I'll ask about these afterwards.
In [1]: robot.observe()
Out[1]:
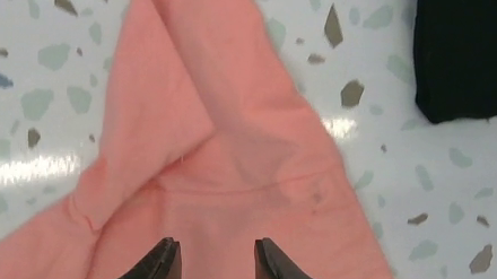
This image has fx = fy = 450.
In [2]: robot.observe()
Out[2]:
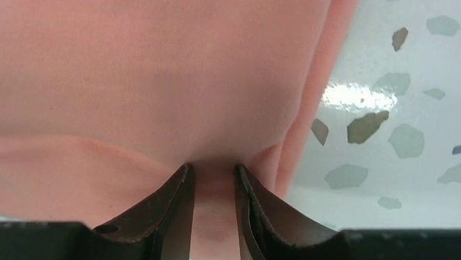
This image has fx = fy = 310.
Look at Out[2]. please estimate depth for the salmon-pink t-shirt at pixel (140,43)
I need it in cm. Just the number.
13.0
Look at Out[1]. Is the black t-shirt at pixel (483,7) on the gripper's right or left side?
right
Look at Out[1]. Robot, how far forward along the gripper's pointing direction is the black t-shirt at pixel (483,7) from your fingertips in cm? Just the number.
18.1
